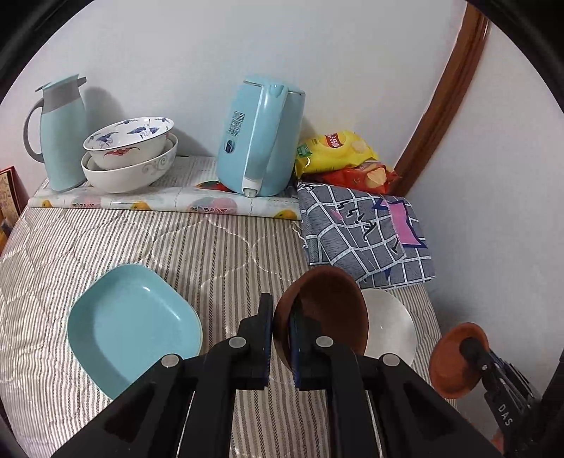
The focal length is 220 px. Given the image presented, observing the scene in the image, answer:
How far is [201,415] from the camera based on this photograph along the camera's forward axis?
0.04 m

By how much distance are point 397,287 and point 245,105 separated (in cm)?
40.0

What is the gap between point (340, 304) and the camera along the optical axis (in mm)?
132

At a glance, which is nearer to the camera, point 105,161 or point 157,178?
point 105,161

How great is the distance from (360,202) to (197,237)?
27.2cm

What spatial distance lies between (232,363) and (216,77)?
46.3 cm

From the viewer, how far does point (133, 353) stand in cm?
17.6

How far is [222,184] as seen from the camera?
1.256ft

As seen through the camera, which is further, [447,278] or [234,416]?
[447,278]

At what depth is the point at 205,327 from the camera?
0.763 ft

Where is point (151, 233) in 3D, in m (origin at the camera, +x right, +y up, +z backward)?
(-0.195, 0.018, -0.290)

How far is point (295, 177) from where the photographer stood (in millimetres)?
427

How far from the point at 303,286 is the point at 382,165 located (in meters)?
0.38

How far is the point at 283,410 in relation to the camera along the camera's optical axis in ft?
0.63

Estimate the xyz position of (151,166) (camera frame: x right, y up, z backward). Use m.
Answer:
(-0.198, 0.122, -0.278)

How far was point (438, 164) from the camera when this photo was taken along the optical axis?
0.43 m

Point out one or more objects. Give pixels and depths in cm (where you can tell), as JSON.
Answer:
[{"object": "teal kettle", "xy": [261, 137], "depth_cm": 24.9}, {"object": "folded checked cloth", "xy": [363, 233], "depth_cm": 34.9}, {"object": "dark brown bowl", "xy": [328, 310], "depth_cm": 13.3}, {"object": "teal jug", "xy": [63, 130]}, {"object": "white bowl", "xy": [391, 328], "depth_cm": 25.1}]

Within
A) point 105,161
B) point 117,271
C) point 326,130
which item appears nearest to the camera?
point 117,271
